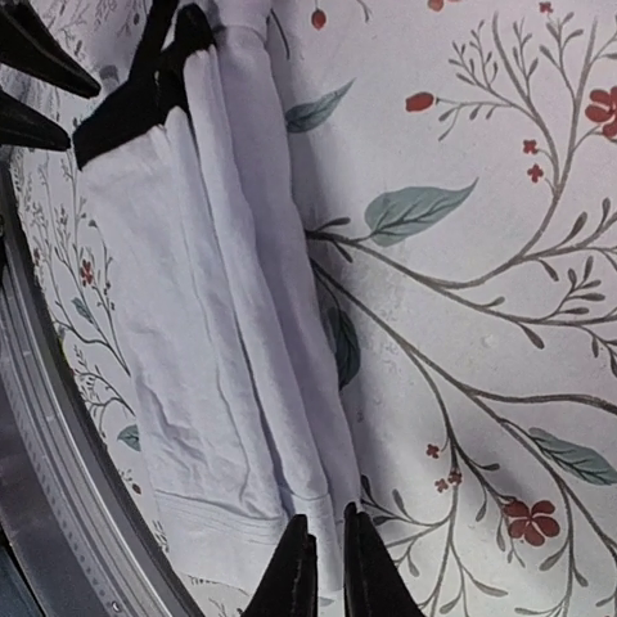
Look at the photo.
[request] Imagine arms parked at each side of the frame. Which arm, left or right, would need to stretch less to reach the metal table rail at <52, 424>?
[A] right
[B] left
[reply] B
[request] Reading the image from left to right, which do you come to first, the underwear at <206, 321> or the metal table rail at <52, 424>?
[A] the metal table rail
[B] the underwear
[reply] A
